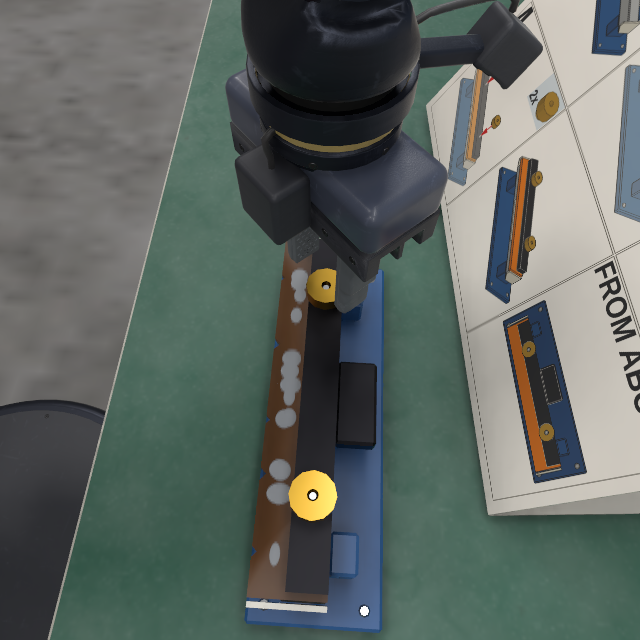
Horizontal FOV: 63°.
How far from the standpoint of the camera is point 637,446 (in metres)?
0.30

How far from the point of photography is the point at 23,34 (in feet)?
6.35

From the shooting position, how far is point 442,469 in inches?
15.67

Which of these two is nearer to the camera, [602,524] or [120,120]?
[602,524]

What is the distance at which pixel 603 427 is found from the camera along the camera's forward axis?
32.0 cm

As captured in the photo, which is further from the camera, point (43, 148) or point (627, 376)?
point (43, 148)

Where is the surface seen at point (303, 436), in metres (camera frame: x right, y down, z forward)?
(-0.010, 0.073, 0.331)

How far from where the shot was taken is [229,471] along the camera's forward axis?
0.40 metres

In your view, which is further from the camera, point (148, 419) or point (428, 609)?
point (148, 419)

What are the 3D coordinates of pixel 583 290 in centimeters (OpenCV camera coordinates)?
(17.7, -2.0, 35.3)

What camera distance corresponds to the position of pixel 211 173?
529 mm

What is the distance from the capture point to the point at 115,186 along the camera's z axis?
1.61 m

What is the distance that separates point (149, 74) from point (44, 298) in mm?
918

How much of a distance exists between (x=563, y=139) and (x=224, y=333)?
30.7cm

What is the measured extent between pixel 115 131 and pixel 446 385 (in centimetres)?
164.5

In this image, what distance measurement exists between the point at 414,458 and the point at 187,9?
2.15 meters

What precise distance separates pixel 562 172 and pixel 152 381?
355mm

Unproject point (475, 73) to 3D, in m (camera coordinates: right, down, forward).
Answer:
(0.150, -0.238, 0.508)

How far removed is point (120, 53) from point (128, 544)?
6.494 ft

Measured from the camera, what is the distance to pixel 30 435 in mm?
1001

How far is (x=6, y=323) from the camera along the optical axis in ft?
4.57

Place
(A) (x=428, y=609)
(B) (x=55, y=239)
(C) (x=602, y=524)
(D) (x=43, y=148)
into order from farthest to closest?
(D) (x=43, y=148), (B) (x=55, y=239), (C) (x=602, y=524), (A) (x=428, y=609)

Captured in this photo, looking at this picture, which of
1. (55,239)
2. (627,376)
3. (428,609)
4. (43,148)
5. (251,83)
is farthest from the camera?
(43,148)
